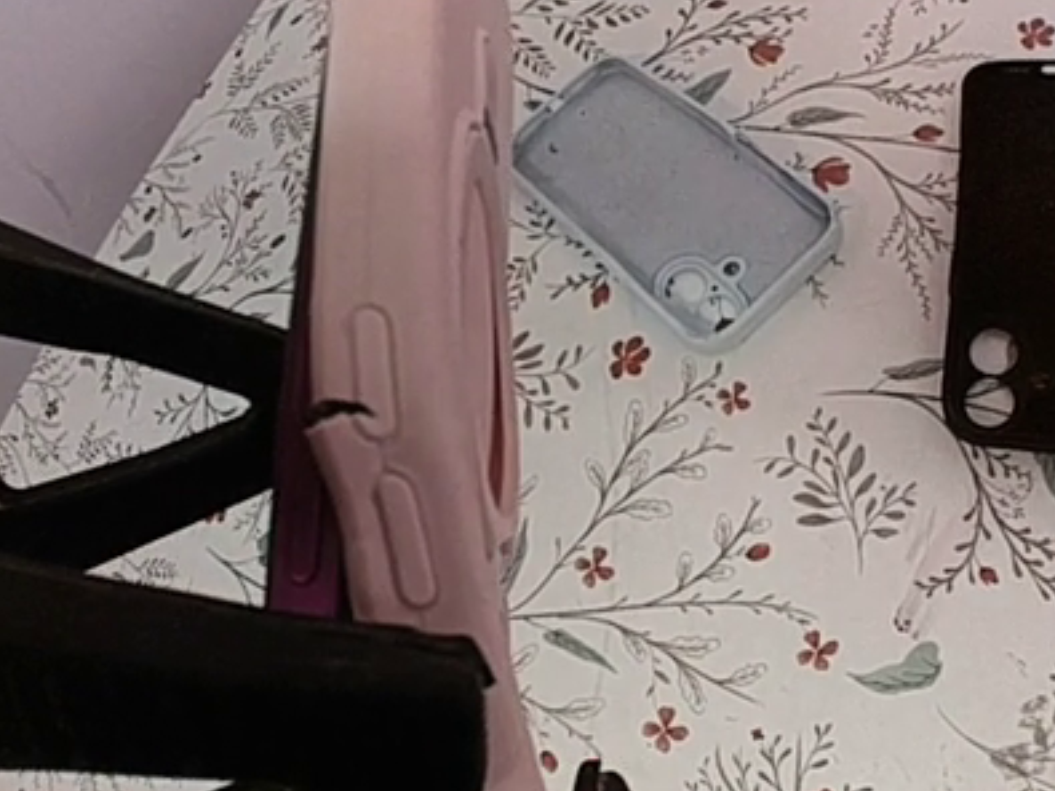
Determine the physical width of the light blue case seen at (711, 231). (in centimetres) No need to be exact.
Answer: Approximately 7 centimetres.
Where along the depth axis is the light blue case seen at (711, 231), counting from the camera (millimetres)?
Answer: 339 millimetres, roughly.
